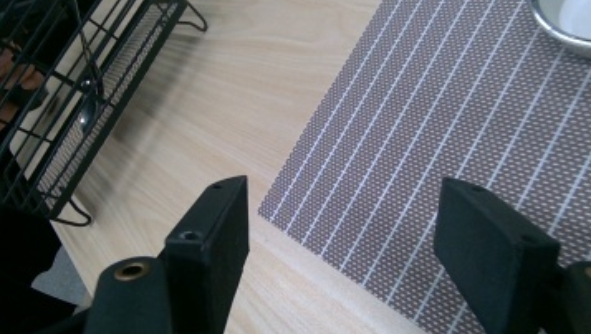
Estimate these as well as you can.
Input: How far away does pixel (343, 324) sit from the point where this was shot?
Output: About 15.1cm.
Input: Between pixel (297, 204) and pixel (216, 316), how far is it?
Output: About 11.8cm, straight-line.
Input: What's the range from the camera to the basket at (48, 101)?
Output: The basket at (48, 101) sits about 47.6cm away.
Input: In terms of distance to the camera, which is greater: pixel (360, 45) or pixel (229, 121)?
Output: Pixel (229, 121), I'd say.
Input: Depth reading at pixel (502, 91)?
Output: Somewhere near 15.1cm.
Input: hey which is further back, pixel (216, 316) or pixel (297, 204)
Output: Pixel (297, 204) is more distant.
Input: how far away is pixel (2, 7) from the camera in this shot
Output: 39.9cm, roughly.
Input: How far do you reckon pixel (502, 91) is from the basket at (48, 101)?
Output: Approximately 52.4cm.
